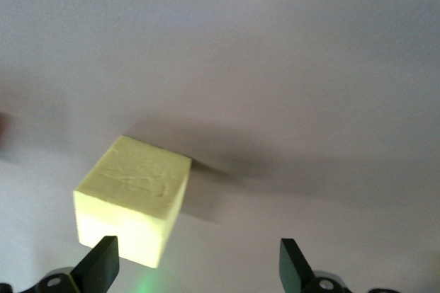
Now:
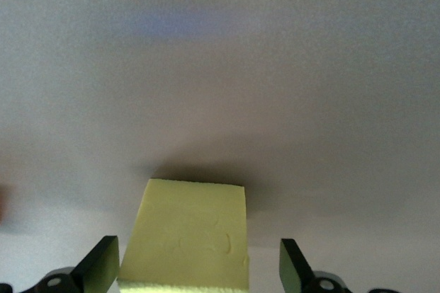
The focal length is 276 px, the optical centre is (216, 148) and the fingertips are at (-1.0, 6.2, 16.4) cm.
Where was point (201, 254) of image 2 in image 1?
[141, 191]
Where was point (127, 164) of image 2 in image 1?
[107, 119]
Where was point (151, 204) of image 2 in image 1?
[116, 151]
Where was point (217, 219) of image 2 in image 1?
[162, 173]
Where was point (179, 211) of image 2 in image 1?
[135, 161]
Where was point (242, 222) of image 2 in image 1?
[180, 180]
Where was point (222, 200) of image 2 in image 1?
[171, 163]
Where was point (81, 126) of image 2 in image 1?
[79, 80]
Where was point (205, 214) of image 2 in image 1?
[154, 168]
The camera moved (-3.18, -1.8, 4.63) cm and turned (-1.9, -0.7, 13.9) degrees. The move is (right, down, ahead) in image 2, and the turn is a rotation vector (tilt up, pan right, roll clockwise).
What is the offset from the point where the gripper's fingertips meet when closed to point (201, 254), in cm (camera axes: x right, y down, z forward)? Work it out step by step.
Match in image 1: (141, 191)
Lens distortion: small
Corrected for the turn = (141, 191) rotated by (1.9, 0.7, -13.9) degrees = (156, 198)
Shift in y = 198 - 254 = -56 px
Pixels from centre = 198 - 148 = 50 px
Depth = (focal length × move down - pixels from centre × move ahead) / shift = (276 × (-1.8) - 50 × 4.63) / (-56) = (-496.8 - 231.5) / (-56) = -728.3 / (-56) = 13.0 cm
Right of the camera = (x - centre x) × depth / focal length = (201 - 216) × 13.0 / 276 = -0.7 cm
Down from the camera = (y - centre y) × depth / focal length = (254 - 148) × 13.0 / 276 = 5.0 cm
From the fingertips = (right, down, depth) - fingertips = (-0.7, 5.0, 13.0) - (-1.0, 6.2, 16.4) = (0.3, -1.2, -3.4) cm
Is that point where the fingertips would close? maybe
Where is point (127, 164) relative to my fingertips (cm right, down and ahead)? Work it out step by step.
Match in image 1: (107, 119)
Lens distortion: small
Corrected for the turn = (107, 119) rotated by (1.9, 0.7, -13.9) degrees = (106, 137)
Shift in y = 137 - 164 = -27 px
Pixels from centre = 137 - 148 = -11 px
Depth = (focal length × move down - pixels from centre × move ahead) / shift = (276 × (-1.8) - (-11) × 4.63) / (-27) = (-496.8 - (-50.93)) / (-27) = -445.87 / (-27) = 16.5 cm
Right of the camera = (x - centre x) × depth / focal length = (127 - 216) × 16.5 / 276 = -5.3 cm
Down from the camera = (y - centre y) × depth / focal length = (164 - 148) × 16.5 / 276 = 1.0 cm
From the fingertips = (right, down, depth) - fingertips = (-5.3, 1.0, 16.5) - (-1.0, 6.2, 16.4) = (-4.3, -5.2, 0.1) cm
Is that point where the fingertips would close? no
